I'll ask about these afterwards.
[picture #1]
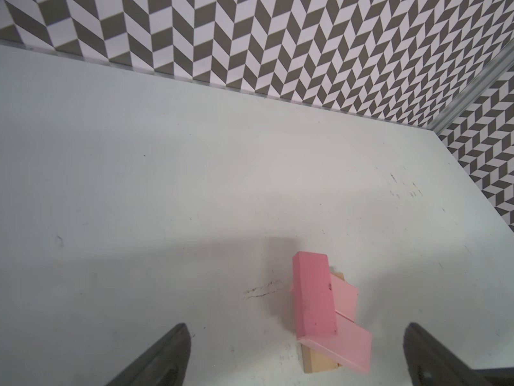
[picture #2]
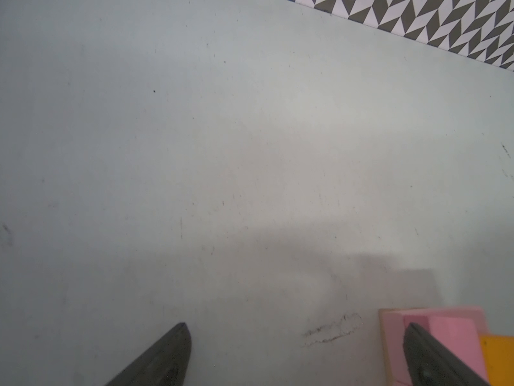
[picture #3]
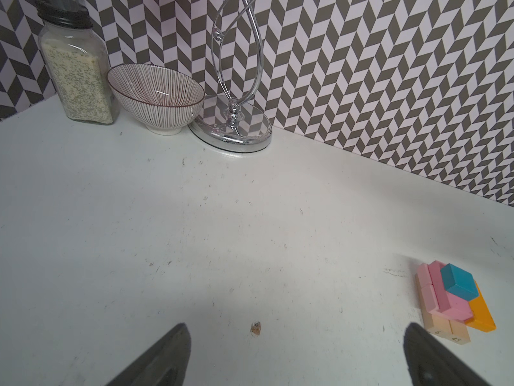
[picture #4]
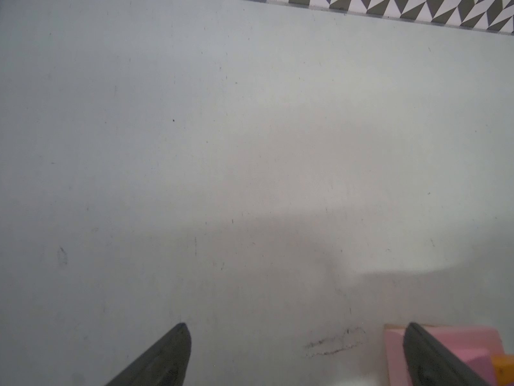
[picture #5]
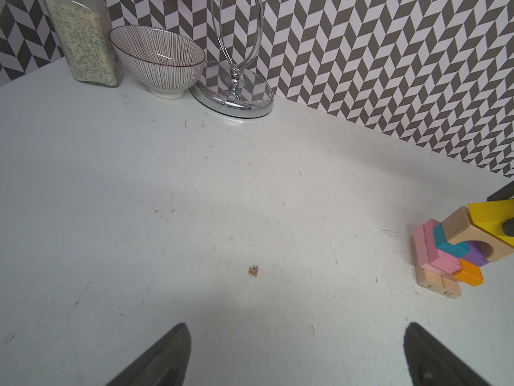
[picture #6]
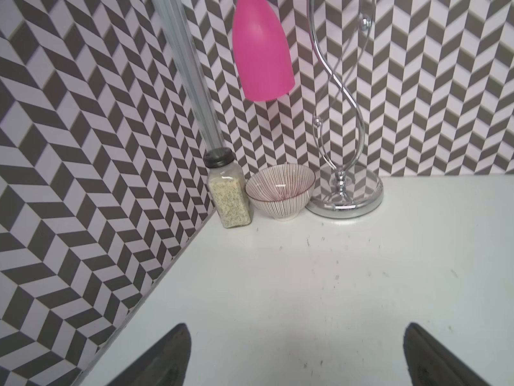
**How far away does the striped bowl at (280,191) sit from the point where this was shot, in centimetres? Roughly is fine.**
40 cm.

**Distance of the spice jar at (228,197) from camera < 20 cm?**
No.

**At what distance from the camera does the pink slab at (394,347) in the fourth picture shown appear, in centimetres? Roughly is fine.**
10 cm.

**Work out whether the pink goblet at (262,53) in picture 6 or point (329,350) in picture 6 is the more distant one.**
The pink goblet at (262,53) in picture 6.

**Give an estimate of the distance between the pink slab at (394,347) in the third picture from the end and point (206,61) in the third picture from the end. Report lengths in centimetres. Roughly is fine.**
24 cm.

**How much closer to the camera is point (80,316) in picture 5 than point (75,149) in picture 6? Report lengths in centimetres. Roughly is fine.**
13 cm.

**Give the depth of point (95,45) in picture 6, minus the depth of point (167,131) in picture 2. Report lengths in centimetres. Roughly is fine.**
19 cm.

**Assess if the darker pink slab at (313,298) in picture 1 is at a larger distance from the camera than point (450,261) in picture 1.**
No.

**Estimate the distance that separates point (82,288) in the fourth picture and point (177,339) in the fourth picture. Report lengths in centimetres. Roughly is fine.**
7 cm.

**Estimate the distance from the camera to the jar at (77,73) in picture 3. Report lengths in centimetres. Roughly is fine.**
30 cm.

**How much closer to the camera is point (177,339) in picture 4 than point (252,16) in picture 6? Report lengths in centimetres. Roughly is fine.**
23 cm.

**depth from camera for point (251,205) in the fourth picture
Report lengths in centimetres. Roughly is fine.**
15 cm.

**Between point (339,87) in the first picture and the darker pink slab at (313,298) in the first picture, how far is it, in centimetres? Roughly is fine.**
40 cm.

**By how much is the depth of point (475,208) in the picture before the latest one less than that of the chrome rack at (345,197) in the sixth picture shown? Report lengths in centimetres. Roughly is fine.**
14 cm.

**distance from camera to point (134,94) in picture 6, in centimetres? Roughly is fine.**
38 cm.

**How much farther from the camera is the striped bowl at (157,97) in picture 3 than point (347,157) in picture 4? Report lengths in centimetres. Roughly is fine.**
22 cm.

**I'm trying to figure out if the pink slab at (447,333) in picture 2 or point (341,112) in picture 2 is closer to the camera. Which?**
The pink slab at (447,333) in picture 2.

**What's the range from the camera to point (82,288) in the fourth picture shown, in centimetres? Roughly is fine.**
12 cm.

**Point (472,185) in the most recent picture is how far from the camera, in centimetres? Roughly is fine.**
31 cm.

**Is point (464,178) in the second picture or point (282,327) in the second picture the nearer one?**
Point (282,327) in the second picture.

